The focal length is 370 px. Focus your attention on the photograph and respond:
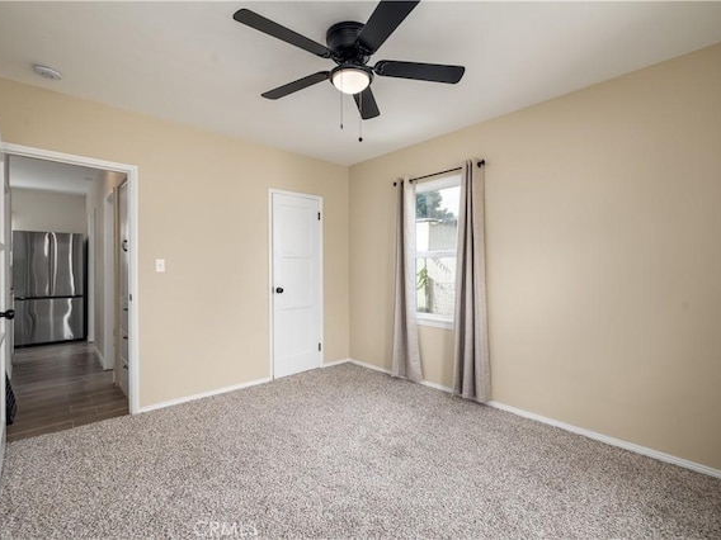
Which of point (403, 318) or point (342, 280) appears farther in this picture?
point (342, 280)

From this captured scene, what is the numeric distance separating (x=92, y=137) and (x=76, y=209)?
473 centimetres

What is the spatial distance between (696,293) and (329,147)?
131 inches

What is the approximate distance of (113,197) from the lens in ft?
13.5

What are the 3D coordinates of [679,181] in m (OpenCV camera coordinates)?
(1.98, -0.55, 2.29)

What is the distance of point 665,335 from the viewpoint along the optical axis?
235cm

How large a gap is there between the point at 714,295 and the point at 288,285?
355 centimetres

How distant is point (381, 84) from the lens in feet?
8.78

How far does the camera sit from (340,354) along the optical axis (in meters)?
4.73

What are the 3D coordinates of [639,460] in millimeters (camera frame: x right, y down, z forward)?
(1768, 1211, 2344)

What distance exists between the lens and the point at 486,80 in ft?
8.52

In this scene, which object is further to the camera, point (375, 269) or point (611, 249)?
point (375, 269)

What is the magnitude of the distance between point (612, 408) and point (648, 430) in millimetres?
220

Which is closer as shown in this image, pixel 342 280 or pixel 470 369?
pixel 470 369

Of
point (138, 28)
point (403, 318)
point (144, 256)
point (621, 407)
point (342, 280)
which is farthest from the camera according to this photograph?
point (342, 280)

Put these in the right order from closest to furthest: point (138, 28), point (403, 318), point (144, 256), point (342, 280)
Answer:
1. point (138, 28)
2. point (144, 256)
3. point (403, 318)
4. point (342, 280)

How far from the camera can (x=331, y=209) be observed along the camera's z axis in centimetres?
462

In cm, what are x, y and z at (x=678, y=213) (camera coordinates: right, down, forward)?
(198, -35, 230)

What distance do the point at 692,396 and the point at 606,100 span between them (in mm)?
2009

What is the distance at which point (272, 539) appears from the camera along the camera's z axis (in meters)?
1.69

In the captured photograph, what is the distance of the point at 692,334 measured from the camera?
7.38 feet

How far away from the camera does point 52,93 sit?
2.77 metres

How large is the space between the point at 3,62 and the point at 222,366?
274cm
